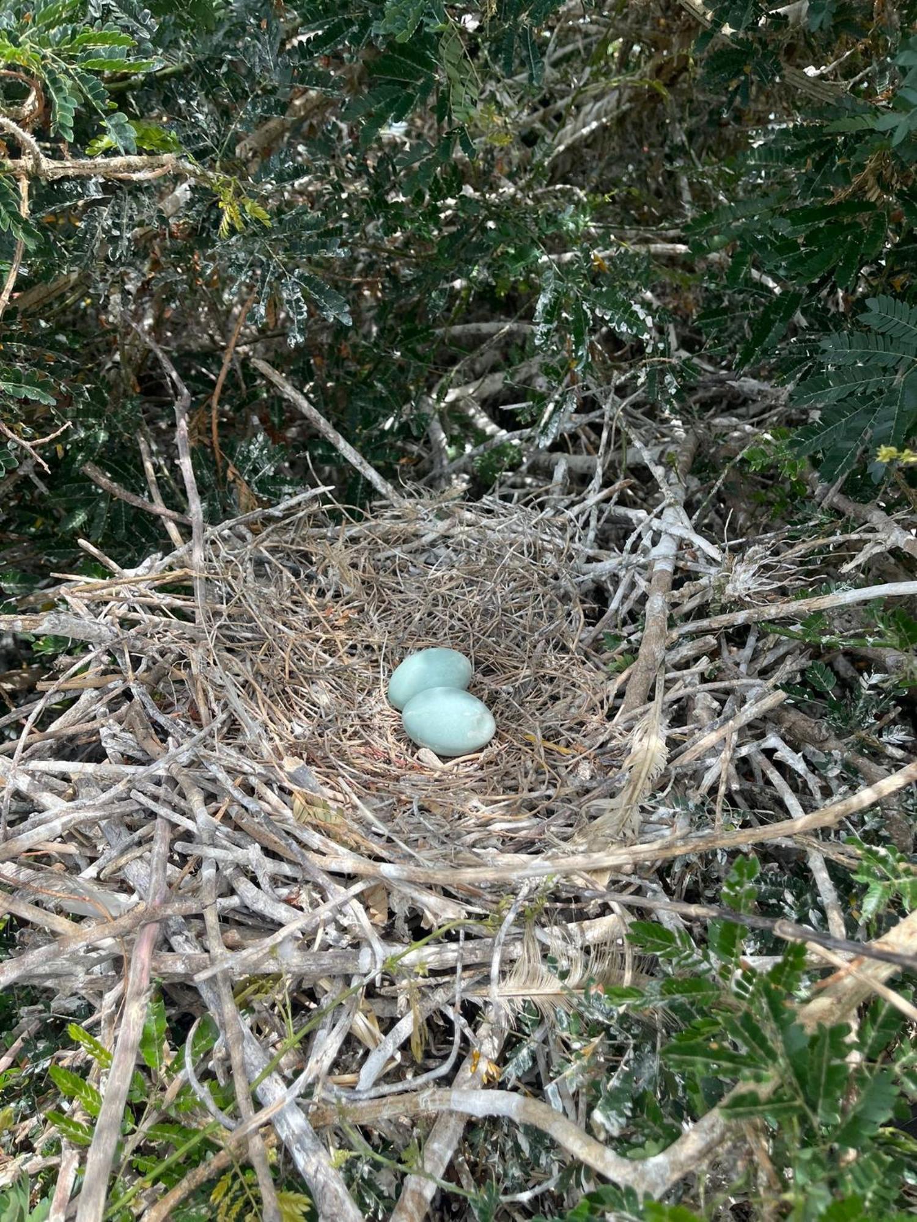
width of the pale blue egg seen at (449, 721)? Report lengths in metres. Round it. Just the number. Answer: 0.04
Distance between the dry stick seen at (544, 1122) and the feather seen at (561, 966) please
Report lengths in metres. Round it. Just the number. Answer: 0.07
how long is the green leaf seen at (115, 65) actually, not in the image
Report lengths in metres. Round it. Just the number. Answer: 0.04
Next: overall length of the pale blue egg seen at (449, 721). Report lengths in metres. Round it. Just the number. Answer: 0.06
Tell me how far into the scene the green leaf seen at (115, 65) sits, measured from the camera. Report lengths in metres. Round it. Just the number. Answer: 0.66
